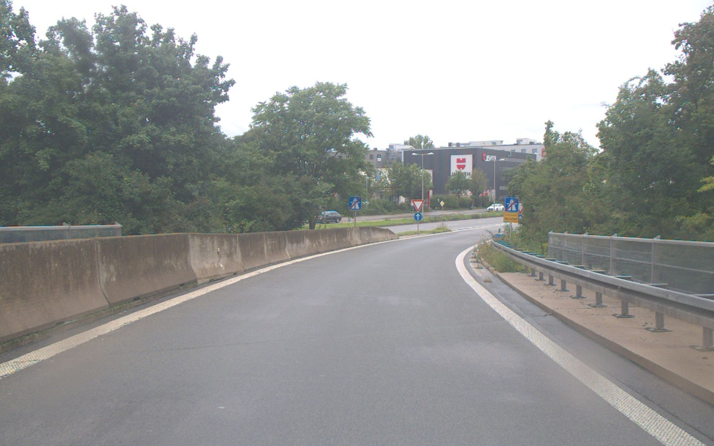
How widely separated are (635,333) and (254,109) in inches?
1374

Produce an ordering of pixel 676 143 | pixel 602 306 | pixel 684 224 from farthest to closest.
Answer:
pixel 676 143
pixel 684 224
pixel 602 306

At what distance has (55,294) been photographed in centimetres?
843

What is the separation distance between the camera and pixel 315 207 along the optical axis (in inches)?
1341

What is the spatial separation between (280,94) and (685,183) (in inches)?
1116

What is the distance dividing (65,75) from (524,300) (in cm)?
1170

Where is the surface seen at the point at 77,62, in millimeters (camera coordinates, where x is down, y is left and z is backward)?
(-4294, 7795, -18411)

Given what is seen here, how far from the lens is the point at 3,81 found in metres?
18.2

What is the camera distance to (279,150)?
3676 cm

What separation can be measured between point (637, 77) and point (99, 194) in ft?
44.2

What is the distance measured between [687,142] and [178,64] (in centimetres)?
1364

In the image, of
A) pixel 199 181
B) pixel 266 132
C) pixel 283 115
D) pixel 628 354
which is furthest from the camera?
pixel 283 115

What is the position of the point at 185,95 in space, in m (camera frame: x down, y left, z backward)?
(-3.34, 4.73, -18.06)

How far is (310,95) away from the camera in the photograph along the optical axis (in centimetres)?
4089

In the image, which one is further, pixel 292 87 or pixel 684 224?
pixel 292 87

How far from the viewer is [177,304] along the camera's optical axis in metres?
11.2

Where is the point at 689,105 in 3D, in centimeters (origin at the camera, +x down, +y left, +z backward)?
(-272, -804, -1571)

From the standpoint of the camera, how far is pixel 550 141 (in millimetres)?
35658

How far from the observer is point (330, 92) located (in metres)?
39.5

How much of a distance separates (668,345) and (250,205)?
85.5 feet

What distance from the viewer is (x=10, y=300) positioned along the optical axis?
7.47 metres

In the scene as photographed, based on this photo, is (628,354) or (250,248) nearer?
(628,354)

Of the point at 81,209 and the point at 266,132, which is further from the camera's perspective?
the point at 266,132
